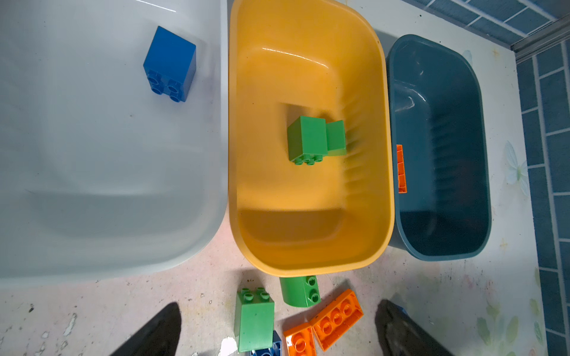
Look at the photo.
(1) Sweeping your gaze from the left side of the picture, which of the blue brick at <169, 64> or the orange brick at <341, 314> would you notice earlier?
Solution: the blue brick
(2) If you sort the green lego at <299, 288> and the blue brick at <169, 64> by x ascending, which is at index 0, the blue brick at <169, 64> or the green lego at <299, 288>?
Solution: the blue brick
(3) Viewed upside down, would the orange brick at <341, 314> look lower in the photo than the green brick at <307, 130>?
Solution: no
